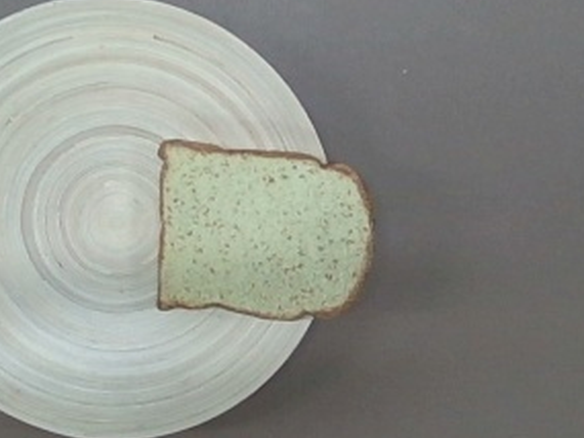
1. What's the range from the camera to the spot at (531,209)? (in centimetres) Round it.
58
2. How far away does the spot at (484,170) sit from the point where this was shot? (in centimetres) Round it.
57
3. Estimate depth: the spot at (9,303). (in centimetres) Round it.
54
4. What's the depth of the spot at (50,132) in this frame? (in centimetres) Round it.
53
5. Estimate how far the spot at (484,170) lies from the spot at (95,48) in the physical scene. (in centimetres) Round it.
28
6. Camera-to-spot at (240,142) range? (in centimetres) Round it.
53
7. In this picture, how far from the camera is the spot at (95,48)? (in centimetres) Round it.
51
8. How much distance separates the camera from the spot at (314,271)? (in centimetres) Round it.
51
